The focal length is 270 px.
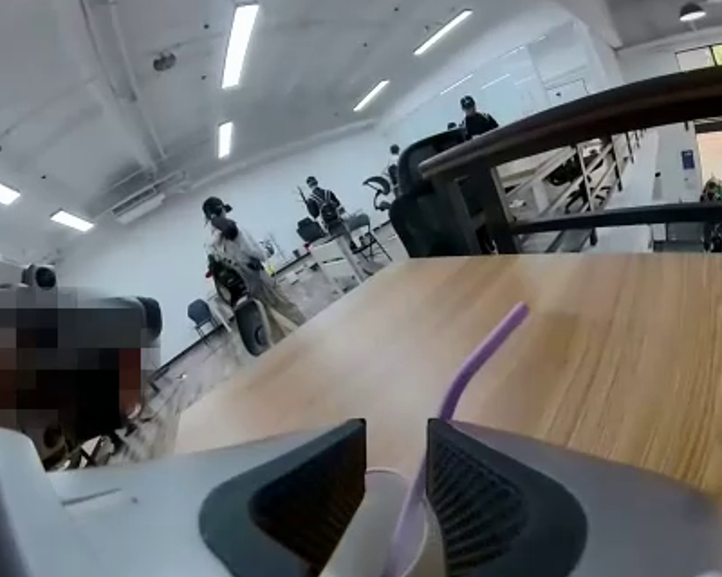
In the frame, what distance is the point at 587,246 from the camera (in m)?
1.459

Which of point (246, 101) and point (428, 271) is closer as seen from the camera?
point (428, 271)

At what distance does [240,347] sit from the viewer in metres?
3.829

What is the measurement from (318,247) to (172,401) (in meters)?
3.267

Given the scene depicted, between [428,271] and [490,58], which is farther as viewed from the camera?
[490,58]

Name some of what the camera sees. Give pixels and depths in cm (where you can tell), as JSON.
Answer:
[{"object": "cup", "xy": [369, 565]}, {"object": "black railing", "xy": [621, 121], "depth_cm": 29.2}]

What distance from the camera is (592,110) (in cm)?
32.3

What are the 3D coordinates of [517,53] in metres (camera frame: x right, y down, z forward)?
(2.458, -4.015, 3.246)

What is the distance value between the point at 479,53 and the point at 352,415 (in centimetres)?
591.7

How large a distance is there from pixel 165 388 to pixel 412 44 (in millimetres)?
7634

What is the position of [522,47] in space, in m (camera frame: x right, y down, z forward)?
(2.496, -4.038, 3.115)

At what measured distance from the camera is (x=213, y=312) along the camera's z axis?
5269 mm

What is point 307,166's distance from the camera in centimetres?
563.8

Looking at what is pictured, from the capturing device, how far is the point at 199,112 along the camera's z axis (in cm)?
374.6

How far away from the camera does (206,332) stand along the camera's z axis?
531.4 centimetres

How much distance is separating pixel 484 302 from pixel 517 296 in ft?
0.187

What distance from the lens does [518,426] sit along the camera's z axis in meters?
0.218

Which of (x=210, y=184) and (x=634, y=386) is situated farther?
(x=210, y=184)
